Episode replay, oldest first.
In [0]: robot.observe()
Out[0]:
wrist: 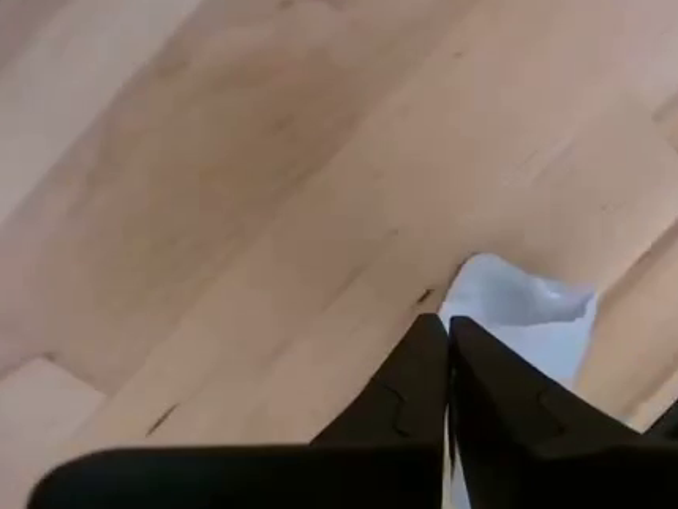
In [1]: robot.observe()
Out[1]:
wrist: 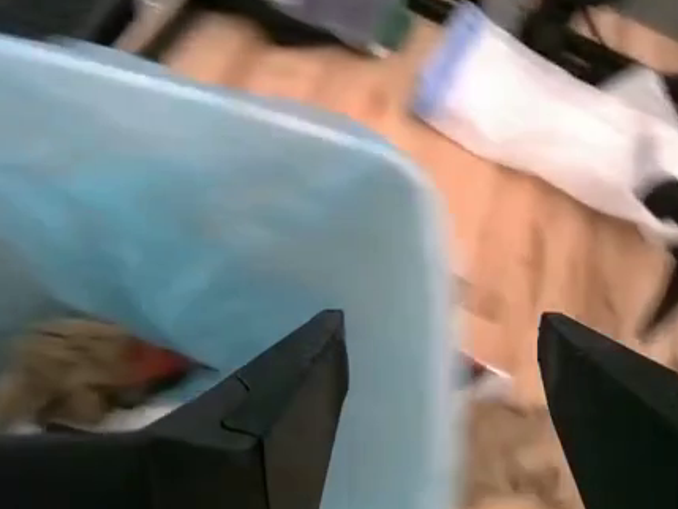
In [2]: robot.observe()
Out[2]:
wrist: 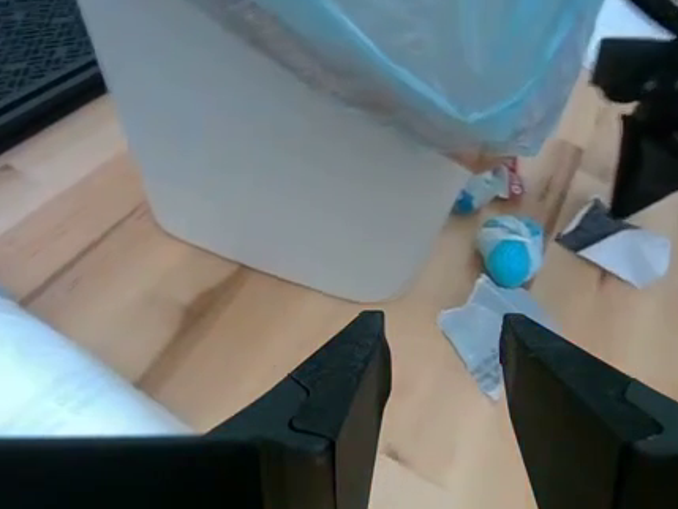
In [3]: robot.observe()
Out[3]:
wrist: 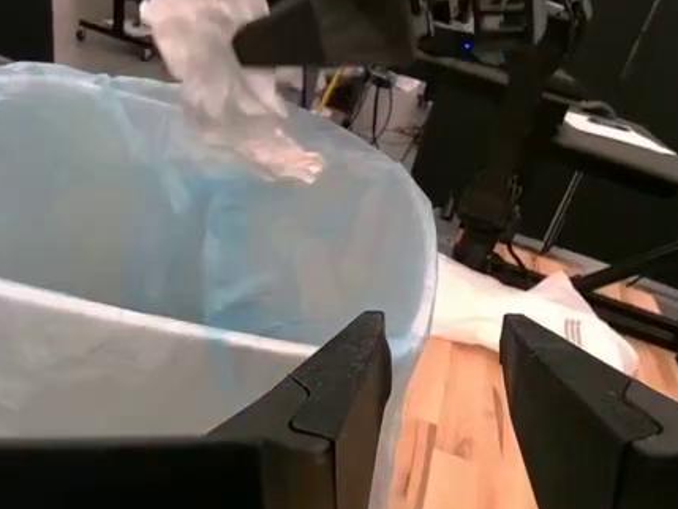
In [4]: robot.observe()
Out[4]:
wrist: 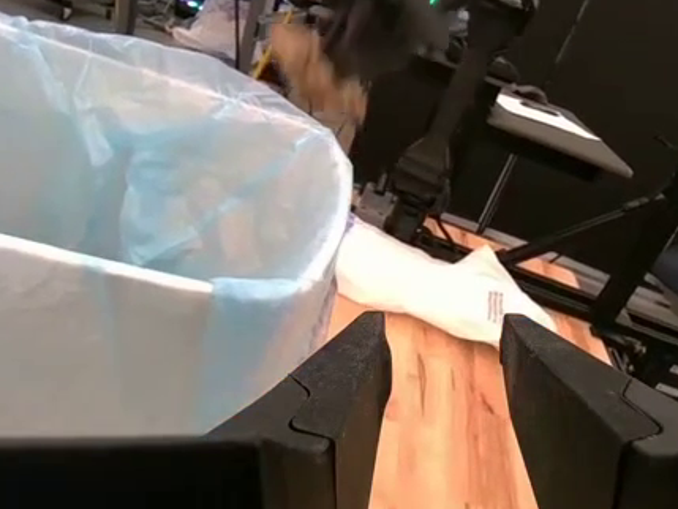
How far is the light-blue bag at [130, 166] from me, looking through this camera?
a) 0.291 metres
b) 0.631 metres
a
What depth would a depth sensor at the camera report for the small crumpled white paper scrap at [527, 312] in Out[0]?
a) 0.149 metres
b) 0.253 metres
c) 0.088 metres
a
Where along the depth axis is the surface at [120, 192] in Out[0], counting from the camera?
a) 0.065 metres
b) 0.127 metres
b
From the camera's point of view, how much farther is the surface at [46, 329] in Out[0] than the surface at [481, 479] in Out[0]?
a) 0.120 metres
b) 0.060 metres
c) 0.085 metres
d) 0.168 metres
b
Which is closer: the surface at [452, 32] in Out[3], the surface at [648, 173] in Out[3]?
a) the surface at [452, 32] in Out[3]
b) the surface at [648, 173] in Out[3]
a
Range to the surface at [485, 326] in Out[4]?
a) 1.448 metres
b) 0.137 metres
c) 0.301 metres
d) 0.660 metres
d
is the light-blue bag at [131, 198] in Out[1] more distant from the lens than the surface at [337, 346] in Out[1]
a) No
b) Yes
b
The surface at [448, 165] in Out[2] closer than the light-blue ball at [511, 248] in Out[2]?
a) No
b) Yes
b
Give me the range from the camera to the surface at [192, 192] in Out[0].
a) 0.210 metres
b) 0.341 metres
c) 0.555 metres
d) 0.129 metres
d
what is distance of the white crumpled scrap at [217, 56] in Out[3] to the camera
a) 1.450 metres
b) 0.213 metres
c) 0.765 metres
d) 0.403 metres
b
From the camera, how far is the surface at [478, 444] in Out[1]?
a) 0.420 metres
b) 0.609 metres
a
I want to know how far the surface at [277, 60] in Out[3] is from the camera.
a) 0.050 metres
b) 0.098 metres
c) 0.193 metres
c
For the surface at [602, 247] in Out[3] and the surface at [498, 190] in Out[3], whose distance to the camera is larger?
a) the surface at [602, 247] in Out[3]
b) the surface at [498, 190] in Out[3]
a
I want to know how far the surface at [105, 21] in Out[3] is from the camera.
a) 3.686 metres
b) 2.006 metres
a
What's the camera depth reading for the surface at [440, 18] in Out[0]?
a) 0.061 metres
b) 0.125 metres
b
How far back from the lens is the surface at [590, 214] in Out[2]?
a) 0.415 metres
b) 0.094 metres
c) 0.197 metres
a
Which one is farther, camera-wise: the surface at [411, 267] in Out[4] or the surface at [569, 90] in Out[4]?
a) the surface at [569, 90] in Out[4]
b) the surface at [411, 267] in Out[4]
a
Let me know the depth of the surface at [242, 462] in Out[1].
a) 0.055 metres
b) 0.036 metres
a
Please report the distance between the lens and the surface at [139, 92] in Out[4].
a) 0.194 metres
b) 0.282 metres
b
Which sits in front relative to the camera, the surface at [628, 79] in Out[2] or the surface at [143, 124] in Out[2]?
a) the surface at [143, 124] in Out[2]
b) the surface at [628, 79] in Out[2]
a
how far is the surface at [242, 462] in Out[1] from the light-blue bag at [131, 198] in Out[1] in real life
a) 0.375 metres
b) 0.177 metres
b
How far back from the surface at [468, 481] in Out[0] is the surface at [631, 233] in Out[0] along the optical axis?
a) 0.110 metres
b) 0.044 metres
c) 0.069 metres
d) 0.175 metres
c
